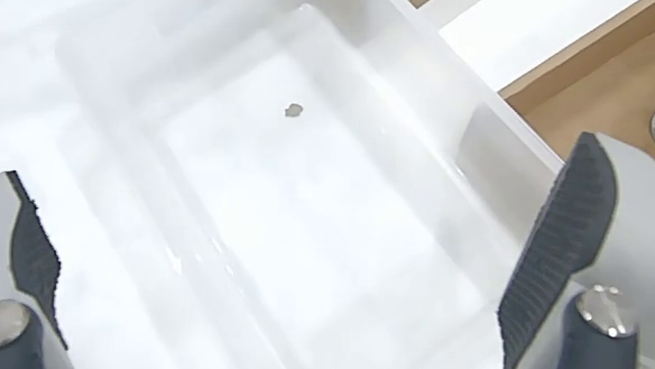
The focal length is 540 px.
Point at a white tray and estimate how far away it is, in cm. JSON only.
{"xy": [304, 181], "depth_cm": 38.0}
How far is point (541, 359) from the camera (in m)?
0.077
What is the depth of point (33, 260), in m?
0.095
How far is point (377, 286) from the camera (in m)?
0.350
